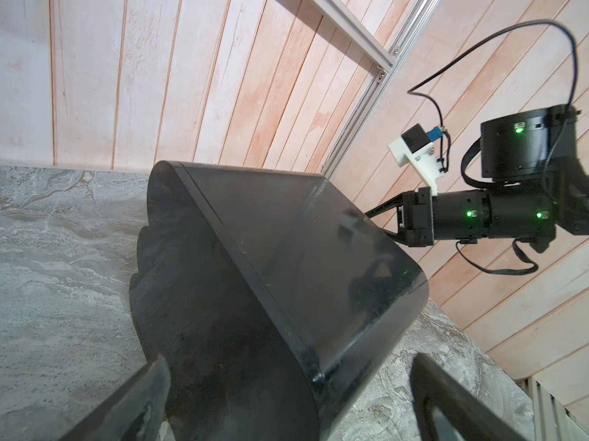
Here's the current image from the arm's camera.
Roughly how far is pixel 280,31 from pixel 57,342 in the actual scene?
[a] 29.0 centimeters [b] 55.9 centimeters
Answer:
[b] 55.9 centimeters
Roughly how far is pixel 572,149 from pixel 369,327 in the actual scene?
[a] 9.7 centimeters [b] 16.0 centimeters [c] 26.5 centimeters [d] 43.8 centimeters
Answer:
[c] 26.5 centimeters
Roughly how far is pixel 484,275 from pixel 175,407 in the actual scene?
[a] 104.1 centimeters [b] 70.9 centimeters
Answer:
[b] 70.9 centimeters
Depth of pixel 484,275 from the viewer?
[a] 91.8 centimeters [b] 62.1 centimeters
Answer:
[b] 62.1 centimeters
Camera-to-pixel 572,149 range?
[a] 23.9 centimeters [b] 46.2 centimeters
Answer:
[a] 23.9 centimeters
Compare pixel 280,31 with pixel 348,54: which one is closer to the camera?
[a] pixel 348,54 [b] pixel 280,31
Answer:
[b] pixel 280,31
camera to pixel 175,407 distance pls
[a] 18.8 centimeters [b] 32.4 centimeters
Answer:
[a] 18.8 centimeters
